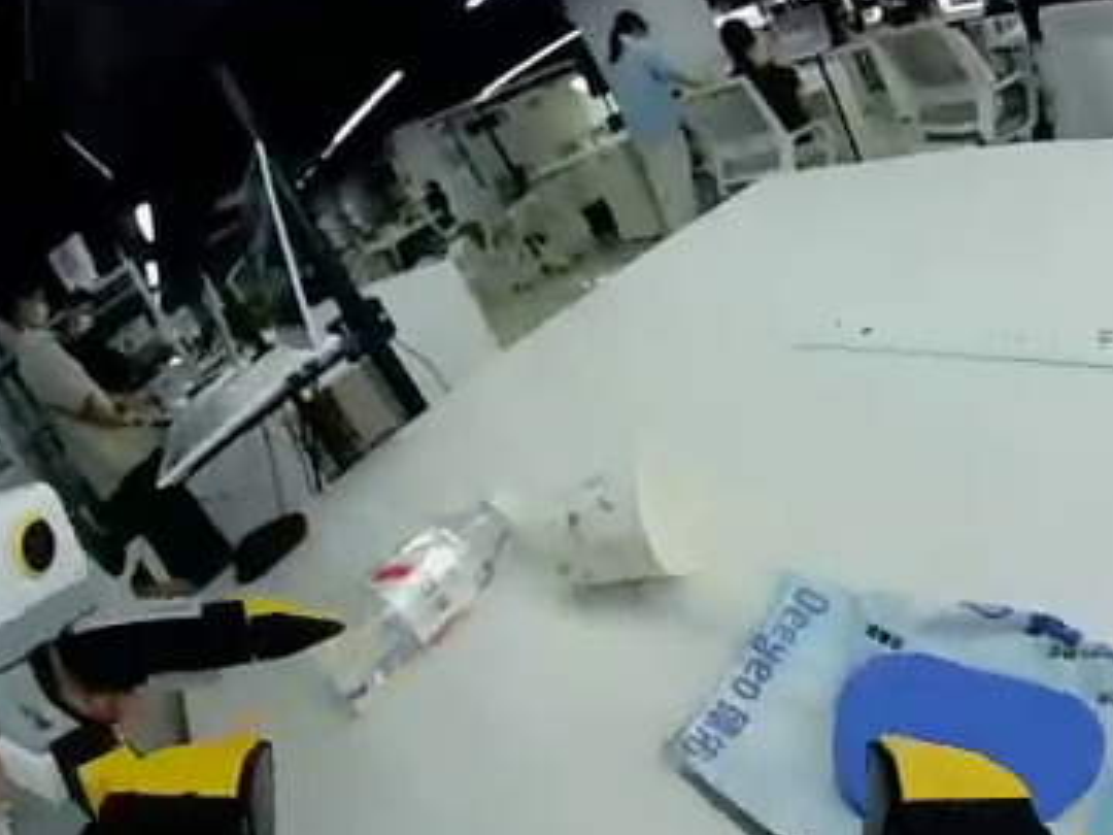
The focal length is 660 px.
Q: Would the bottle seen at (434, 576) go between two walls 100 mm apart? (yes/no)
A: Yes.
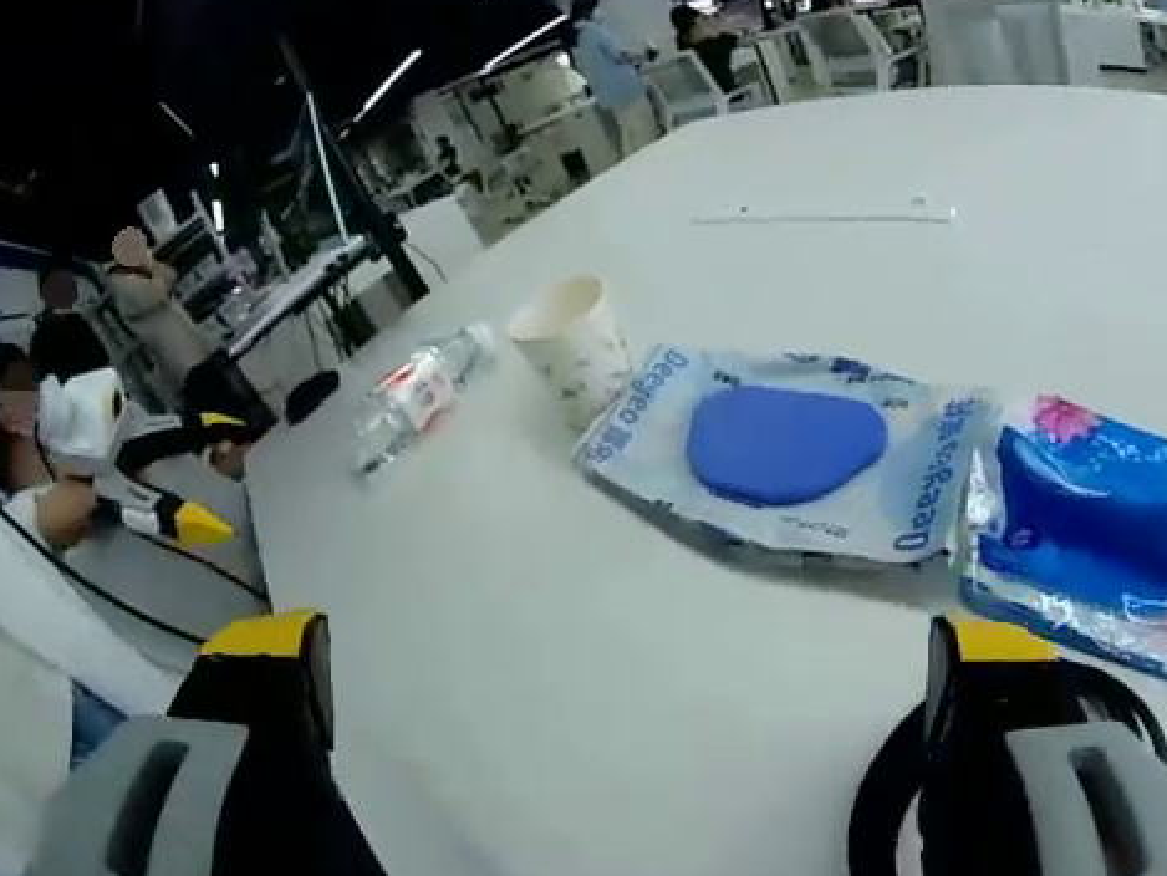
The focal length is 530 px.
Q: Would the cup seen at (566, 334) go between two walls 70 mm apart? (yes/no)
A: Yes.
